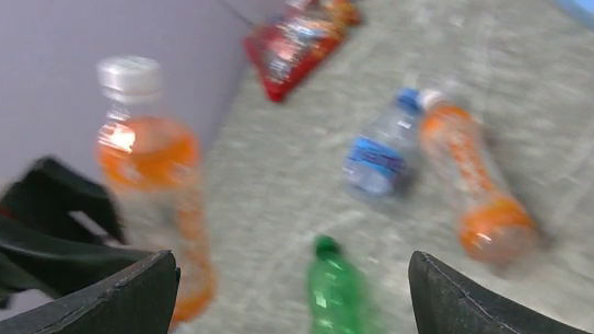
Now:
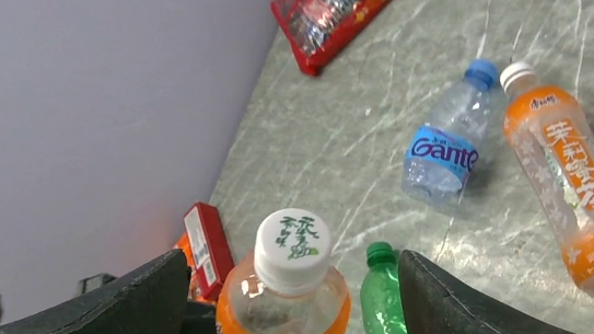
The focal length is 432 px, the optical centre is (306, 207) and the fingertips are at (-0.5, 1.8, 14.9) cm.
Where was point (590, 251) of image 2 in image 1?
[474, 226]
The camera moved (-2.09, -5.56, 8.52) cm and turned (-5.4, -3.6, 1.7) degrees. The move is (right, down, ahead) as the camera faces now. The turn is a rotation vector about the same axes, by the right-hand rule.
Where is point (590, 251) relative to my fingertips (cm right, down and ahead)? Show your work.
In image 1: (474, 226)
Lens distortion: small
Corrected for the turn = (474, 226) rotated by (5.4, 3.6, -1.7) degrees = (506, 180)
Parallax in x = 506 − 590 = -84 px
Pixels from centre = 506 − 306 = 200 px
Depth = (focal length × move right − pixels from centre × move ahead) / parallax = (432 × (-2.09) − 200 × 8.52) / (-84) = (-902.88 − 1704) / (-84) = -2606.88 / (-84) = 31.0 cm
Right of the camera ≈ 20.6 cm
Down from the camera ≈ 3.2 cm
From the fingertips = (right, down, depth) − fingertips = (20.6, 3.2, 31.0) − (-0.5, 1.8, 14.9) = (21.1, 1.4, 16.1) cm
If I closed now, would that point be between the fingertips? no
